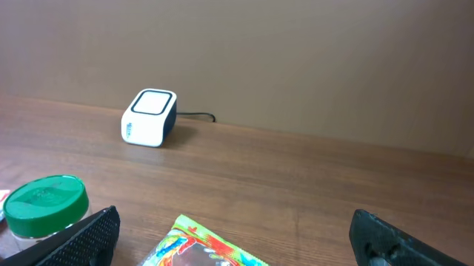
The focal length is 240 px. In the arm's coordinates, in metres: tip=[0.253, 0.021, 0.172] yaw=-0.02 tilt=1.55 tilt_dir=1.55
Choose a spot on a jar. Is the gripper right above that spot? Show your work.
Jar: pixel (47, 205)
Where the gripper would land: below the image
Offset right in the image ≈ -0.167 m
Offset up in the image ≈ 0.099 m
Image right, in the arm's axes = (cos(yaw), sin(yaw)) = (cos(-0.02), sin(-0.02)) = (1.000, -0.020)
Image up, in the arm's axes = (-sin(yaw), cos(yaw)) = (0.020, 1.000)
Move = offset right × image right + offset up × image up = -0.167 × (1.000, -0.020) + 0.099 × (0.020, 1.000) = (-0.165, 0.102) m
Goal = tip + move = (0.253, 0.021) + (-0.165, 0.102) = (0.088, 0.123) m
Length of the move = √((-0.165)² + 0.102²) = 0.194 m
Lined up (within 0.02 m)? 0.194 ≥ 0.02, so no
